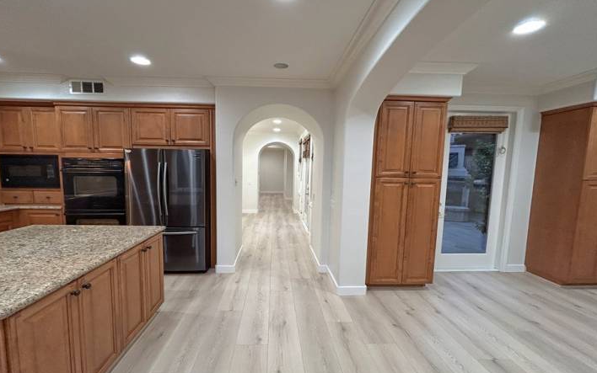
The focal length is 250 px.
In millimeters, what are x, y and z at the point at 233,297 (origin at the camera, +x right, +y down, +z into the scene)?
(-751, 1282, 2776)

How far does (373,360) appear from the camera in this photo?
6.35 feet

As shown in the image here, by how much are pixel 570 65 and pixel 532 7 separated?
1650 mm

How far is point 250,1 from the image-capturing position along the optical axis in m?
1.70

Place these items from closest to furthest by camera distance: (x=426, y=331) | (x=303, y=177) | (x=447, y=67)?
(x=426, y=331) → (x=447, y=67) → (x=303, y=177)

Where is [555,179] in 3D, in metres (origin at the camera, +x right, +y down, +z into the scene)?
(3.47, -0.09, 3.49)

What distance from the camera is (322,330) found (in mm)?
2268

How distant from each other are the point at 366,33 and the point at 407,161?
1.54 metres

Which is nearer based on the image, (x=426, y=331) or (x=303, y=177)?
(x=426, y=331)

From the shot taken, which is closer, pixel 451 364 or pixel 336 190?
pixel 451 364

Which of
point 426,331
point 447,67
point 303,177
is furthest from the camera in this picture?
point 303,177

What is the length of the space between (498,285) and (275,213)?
583 centimetres

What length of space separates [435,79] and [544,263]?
3.03m

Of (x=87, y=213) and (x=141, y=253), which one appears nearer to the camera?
(x=141, y=253)

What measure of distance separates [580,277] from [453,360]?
8.96ft

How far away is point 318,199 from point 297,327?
1.96m

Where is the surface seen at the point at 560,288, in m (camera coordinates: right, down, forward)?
(3.37, 1.33, 3.30)

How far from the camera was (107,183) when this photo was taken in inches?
126

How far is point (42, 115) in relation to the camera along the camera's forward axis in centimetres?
325

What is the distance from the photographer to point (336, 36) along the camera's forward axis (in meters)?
2.17

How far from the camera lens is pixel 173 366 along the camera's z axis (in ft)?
5.83

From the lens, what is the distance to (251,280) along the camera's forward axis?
10.5 ft

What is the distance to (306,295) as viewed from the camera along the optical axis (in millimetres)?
2866
